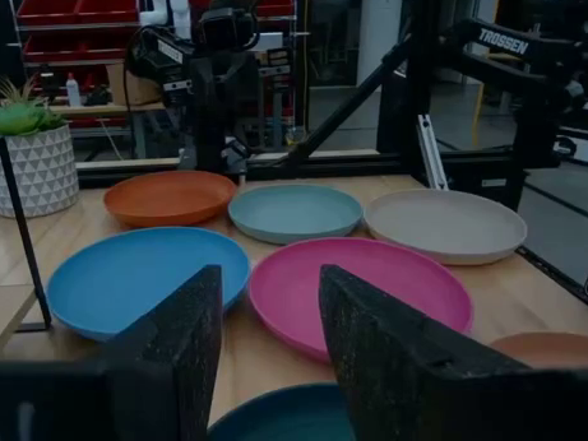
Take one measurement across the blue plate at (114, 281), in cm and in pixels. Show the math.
Actual size: about 20.1 cm
Opposite edges: (50, 303), (244, 251)
Size in the image = sqrt((244 - 50)^2 + (303 - 251)^2) = 201 px
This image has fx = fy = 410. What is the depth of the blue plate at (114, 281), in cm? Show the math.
Depth = focal length * actual size / size in the image = 410 * 20.1 / 201 = 41.0 cm
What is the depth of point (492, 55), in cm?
74.5
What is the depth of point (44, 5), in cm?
368.5
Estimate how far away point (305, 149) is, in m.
0.786
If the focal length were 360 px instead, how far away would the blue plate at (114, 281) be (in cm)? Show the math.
Depth = focal length * actual size / size in the image = 360 * 20.1 / 201 = 36.0 cm
